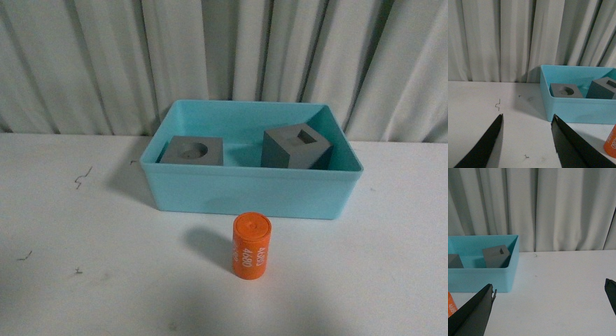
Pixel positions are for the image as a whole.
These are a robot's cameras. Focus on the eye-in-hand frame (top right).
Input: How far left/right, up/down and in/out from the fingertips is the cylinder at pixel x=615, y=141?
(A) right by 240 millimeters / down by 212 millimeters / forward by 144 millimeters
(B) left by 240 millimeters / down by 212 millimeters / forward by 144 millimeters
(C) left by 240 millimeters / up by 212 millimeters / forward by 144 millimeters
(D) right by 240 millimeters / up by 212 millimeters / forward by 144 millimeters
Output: (A) right by 240 millimeters / down by 212 millimeters / forward by 144 millimeters
